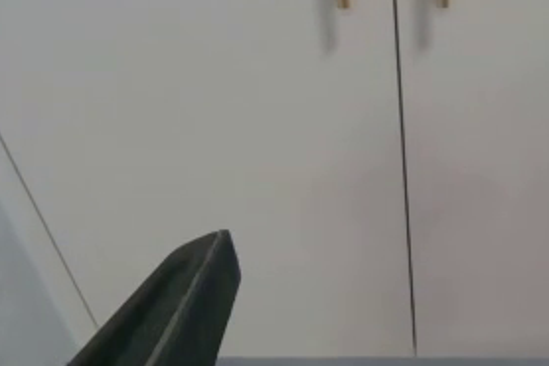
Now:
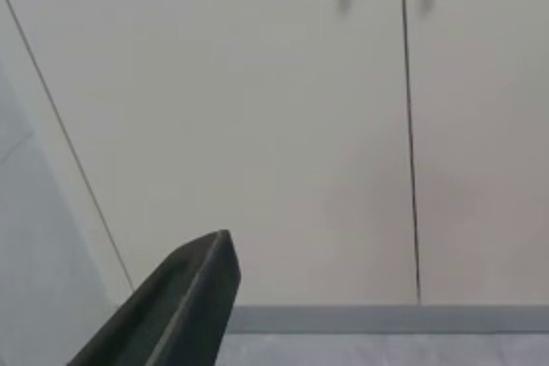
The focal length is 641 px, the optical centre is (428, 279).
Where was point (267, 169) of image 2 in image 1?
[247, 217]
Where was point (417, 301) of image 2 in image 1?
[413, 353]
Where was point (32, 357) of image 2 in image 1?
out of view
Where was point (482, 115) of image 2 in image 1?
[486, 161]
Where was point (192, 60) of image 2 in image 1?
[159, 101]
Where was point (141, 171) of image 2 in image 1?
[107, 219]
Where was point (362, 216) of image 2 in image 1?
[352, 266]
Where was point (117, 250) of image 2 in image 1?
[85, 301]
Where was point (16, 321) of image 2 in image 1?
out of view
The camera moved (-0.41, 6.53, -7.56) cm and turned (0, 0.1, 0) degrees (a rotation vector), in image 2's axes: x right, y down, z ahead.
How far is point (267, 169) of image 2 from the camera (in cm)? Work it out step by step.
In image 1: (247, 217)
Lens distortion: small
Without the rotation = (247, 217) rotated by (0, -0.1, 0) degrees = (246, 217)
Parallax in y = 217 - 169 = 48 px
Pixels from centre = 217 - 279 = -62 px
Depth = (focal length * move down - pixels from centre * move ahead) / parallax = (641 * 6.53 - (-62) * (-7.56)) / 48 = (4185.73 - 468.72) / 48 = 3717.01 / 48 = 77.4 cm
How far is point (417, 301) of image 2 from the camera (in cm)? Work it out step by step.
In image 1: (413, 353)
Lens distortion: small
Without the rotation = (413, 353) rotated by (0, -0.1, 0) degrees = (412, 353)
Parallax in y = 353 - 301 = 52 px
Pixels from centre = 353 - 279 = 74 px
Depth = (focal length * move down - pixels from centre * move ahead) / parallax = (641 * 6.53 - 74 * (-7.56)) / 52 = (4185.73 - (-559.44)) / 52 = 4745.17 / 52 = 91.3 cm
